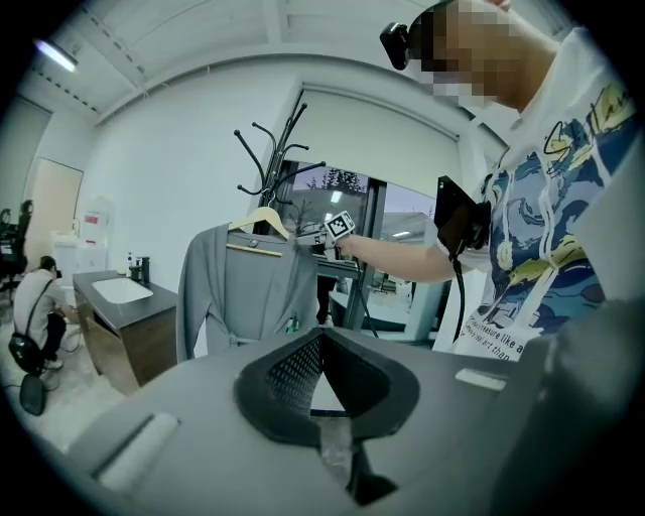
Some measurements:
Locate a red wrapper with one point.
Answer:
not in frame
Find any garment. Give the pixel, then the depth in cm.
Answer:
[247, 288], 48 centimetres
So how far away from us is the spot at pixel [292, 136] in this picture? Answer in cm. A rough figure will do.
Answer:
92 centimetres
distance camera the spot at pixel [382, 175]
Answer in cm. A rough figure will do.
Answer:
96 centimetres
